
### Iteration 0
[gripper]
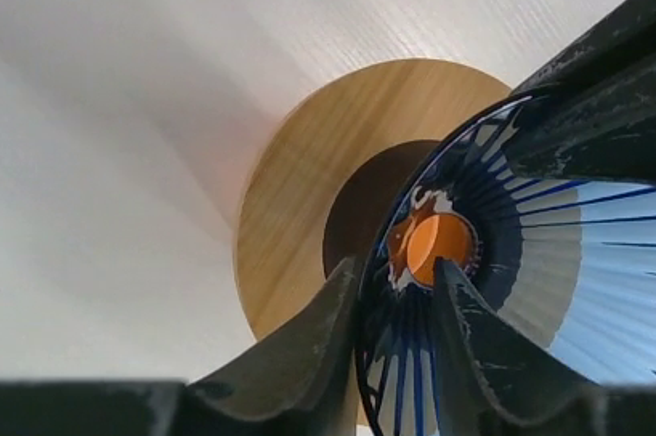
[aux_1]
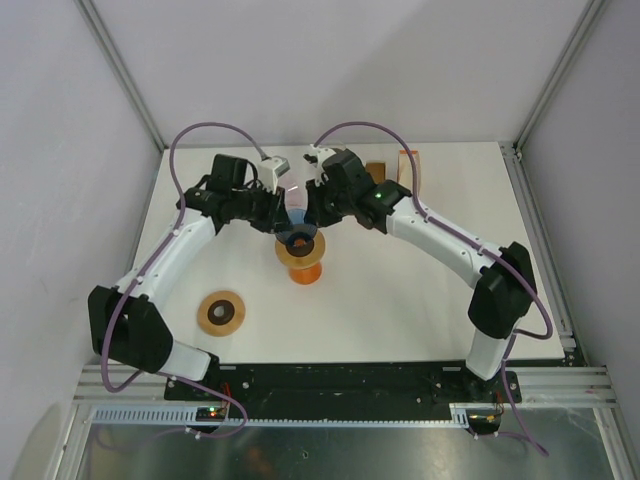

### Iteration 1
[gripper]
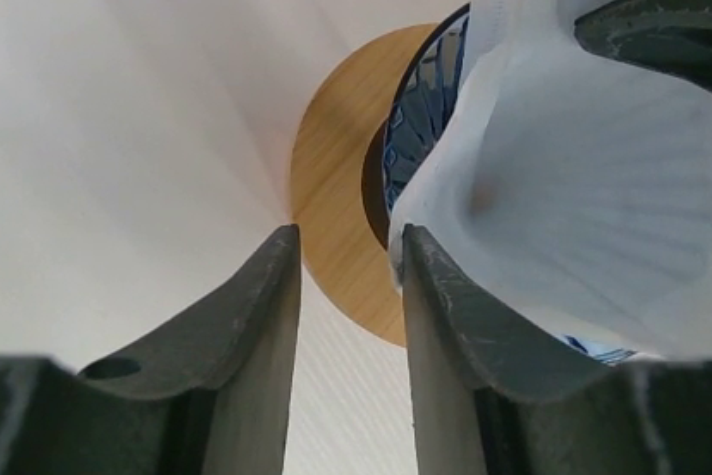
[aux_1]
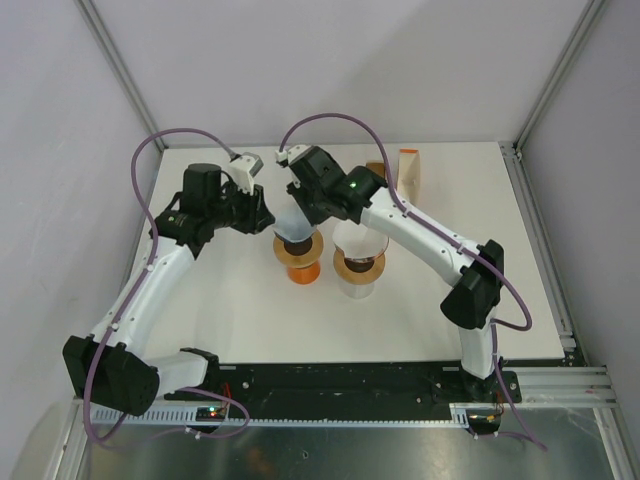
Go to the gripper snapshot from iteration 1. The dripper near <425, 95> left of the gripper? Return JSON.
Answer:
{"estimate": false}
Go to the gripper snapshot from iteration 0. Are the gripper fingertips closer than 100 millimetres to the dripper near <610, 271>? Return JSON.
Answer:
{"estimate": true}
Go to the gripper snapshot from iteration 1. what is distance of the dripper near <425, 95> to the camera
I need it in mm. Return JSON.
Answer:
{"estimate_mm": 177}
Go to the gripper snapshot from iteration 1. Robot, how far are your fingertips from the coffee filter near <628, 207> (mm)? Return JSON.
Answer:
{"estimate_mm": 88}
